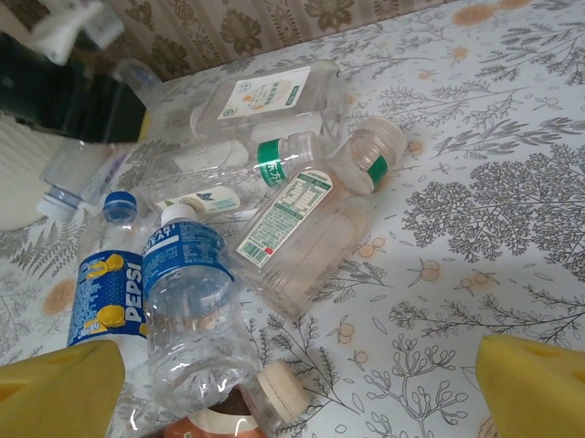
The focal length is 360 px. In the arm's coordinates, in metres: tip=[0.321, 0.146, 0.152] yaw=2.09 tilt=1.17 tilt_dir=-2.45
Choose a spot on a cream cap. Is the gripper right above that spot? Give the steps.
Cream cap: at (279, 393)
Where the gripper would land: (394, 435)
Gap right in the picture: about -0.054 m
Gap up in the picture: about 0.019 m
Picture right, in the arm's axes = (cos(yaw), sin(yaw)) = (cos(2.09), sin(2.09)) = (-0.496, 0.868)
Picture up, in the arm's axes = (-sin(yaw), cos(yaw)) = (-0.868, -0.496)
Move = gap right * picture right + gap up * picture up = -0.054 * (-0.496, 0.868) + 0.019 * (-0.868, -0.496) = (0.010, -0.056) m
New position = tip + move = (0.321, 0.146) + (0.010, -0.056) = (0.331, 0.090) m
Length of the move = sqrt(0.010^2 + (-0.056)^2) = 0.057 m
Lined up (within 0.02 m)? 0.057 >= 0.02, so no
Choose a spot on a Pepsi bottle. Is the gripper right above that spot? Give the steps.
Pepsi bottle: at (105, 292)
Where the gripper would land: (394, 435)
Gap right in the picture: about -0.180 m
Gap up in the picture: about 0.094 m
Picture right, in the arm's axes = (cos(yaw), sin(yaw)) = (cos(2.09), sin(2.09)) = (-0.496, 0.868)
Picture up, in the arm's axes = (-sin(yaw), cos(yaw)) = (-0.868, -0.496)
Move = gap right * picture right + gap up * picture up = -0.180 * (-0.496, 0.868) + 0.094 * (-0.868, -0.496) = (0.008, -0.203) m
New position = tip + move = (0.321, 0.146) + (0.008, -0.203) = (0.329, -0.057) m
Length of the move = sqrt(0.008^2 + (-0.203)^2) = 0.203 m
Lined up (within 0.02 m)? 0.203 >= 0.02, so no
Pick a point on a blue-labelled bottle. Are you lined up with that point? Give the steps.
Blue-labelled bottle: at (187, 311)
Where the gripper would land: (394, 435)
Gap right in the picture: about -0.102 m
Gap up in the picture: about 0.064 m
Picture right, in the arm's axes = (cos(yaw), sin(yaw)) = (cos(2.09), sin(2.09)) = (-0.496, 0.868)
Picture up, in the arm's axes = (-sin(yaw), cos(yaw)) = (-0.868, -0.496)
Move = gap right * picture right + gap up * picture up = -0.102 * (-0.496, 0.868) + 0.064 * (-0.868, -0.496) = (-0.005, -0.120) m
New position = tip + move = (0.321, 0.146) + (-0.005, -0.120) = (0.316, 0.026) m
Length of the move = sqrt((-0.005)^2 + (-0.120)^2) = 0.120 m
Lined up (within 0.02 m)? 0.120 >= 0.02, so no
